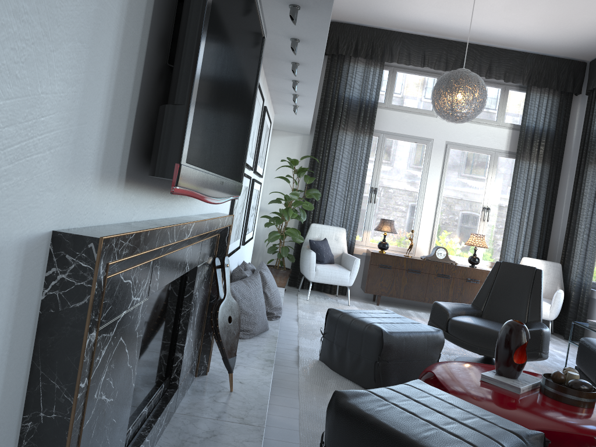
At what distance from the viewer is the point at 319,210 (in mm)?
6330

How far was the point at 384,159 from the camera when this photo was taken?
21.2 feet

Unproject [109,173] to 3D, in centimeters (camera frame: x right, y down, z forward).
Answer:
(-37, -6, 100)

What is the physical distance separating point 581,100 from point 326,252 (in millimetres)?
3758

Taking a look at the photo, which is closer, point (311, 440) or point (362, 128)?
point (311, 440)

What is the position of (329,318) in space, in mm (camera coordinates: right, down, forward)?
(208, 760, 3384)

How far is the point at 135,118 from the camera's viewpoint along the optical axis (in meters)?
1.11

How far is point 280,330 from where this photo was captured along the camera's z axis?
412 centimetres

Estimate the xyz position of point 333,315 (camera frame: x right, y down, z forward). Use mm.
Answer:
(233, 732, 3362)

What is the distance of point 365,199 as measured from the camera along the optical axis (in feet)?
21.2

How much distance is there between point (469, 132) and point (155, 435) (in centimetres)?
566

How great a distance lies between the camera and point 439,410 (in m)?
1.83

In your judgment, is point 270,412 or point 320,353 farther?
point 320,353

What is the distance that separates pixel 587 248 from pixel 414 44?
3.07 meters

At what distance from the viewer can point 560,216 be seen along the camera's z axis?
644 centimetres

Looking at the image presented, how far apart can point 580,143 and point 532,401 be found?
481 centimetres

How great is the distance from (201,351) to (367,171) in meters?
4.40

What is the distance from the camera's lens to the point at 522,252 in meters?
6.34

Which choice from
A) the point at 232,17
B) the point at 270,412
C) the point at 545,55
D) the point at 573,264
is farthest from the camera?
the point at 545,55

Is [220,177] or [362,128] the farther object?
[362,128]

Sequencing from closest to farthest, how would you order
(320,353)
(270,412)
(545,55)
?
1. (270,412)
2. (320,353)
3. (545,55)

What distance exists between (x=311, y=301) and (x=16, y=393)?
487cm

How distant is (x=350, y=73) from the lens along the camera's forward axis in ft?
20.7
